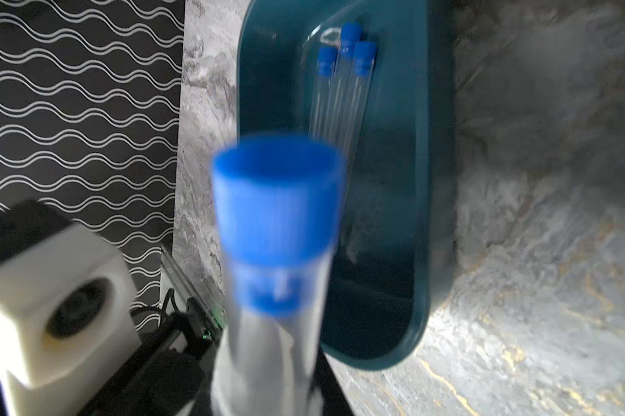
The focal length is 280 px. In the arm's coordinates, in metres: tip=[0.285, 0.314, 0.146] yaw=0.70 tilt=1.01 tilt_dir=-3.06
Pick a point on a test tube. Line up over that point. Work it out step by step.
Test tube: at (328, 53)
Where the gripper would land: (442, 285)
Gap right in the picture ≈ -0.082 m
Gap up in the picture ≈ 0.165 m
Picture right, in the arm's axes = (cos(yaw), sin(yaw)) = (cos(0.70), sin(0.70)) = (0.765, 0.644)
Picture up, in the arm's axes = (-sin(yaw), cos(yaw)) = (-0.644, 0.765)
Move = gap right × picture right + gap up × picture up = -0.082 × (0.765, 0.644) + 0.165 × (-0.644, 0.765) = (-0.169, 0.073) m
Target = tip + move = (0.285, 0.314) + (-0.169, 0.073) = (0.116, 0.387) m
Distance to move = √((-0.169)² + 0.073²) = 0.184 m
Lined up before moving (within 0.02 m)? 0.184 ≥ 0.02, so no
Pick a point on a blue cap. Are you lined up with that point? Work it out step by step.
Blue cap: at (364, 47)
Where the gripper would land: (442, 285)
Gap right in the picture ≈ -0.043 m
Gap up in the picture ≈ 0.151 m
Picture right, in the arm's axes = (cos(yaw), sin(yaw)) = (cos(0.70), sin(0.70)) = (0.765, 0.644)
Picture up, in the arm's axes = (-sin(yaw), cos(yaw)) = (-0.644, 0.765)
Move = gap right × picture right + gap up × picture up = -0.043 × (0.765, 0.644) + 0.151 × (-0.644, 0.765) = (-0.130, 0.088) m
Target = tip + move = (0.285, 0.314) + (-0.130, 0.088) = (0.155, 0.402) m
Distance to move = √((-0.130)² + 0.088²) = 0.157 m
Lined up (within 0.02 m)? 0.157 ≥ 0.02, so no
